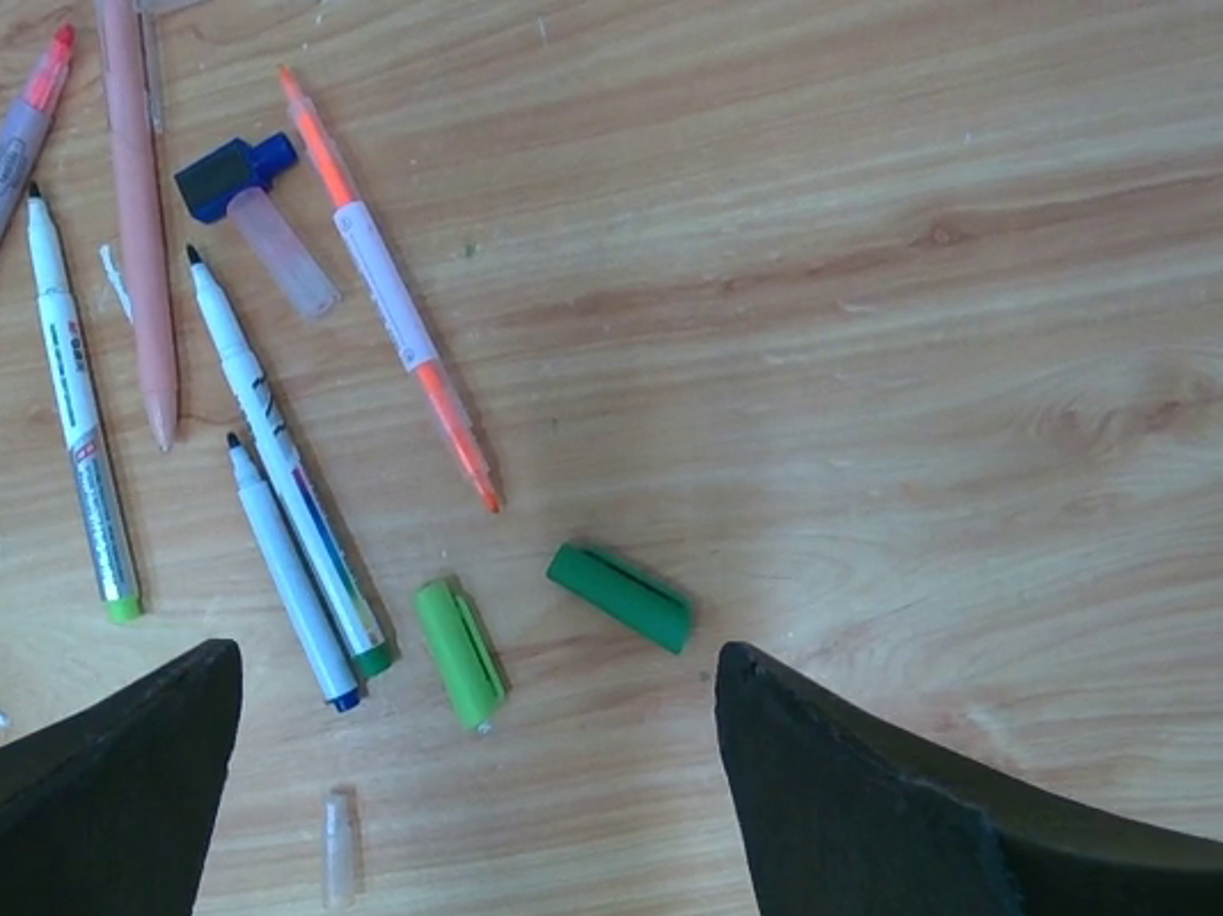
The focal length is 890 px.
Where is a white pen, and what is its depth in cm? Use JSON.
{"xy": [303, 607], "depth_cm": 25.8}
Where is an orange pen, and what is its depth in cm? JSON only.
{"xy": [356, 223], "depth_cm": 24.3}
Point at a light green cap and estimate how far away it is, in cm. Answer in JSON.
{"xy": [472, 676], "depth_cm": 25.1}
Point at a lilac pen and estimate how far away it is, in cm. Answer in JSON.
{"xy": [28, 120], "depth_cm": 25.8}
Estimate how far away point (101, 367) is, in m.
0.270
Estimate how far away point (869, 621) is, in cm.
24.0
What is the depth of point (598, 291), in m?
0.243
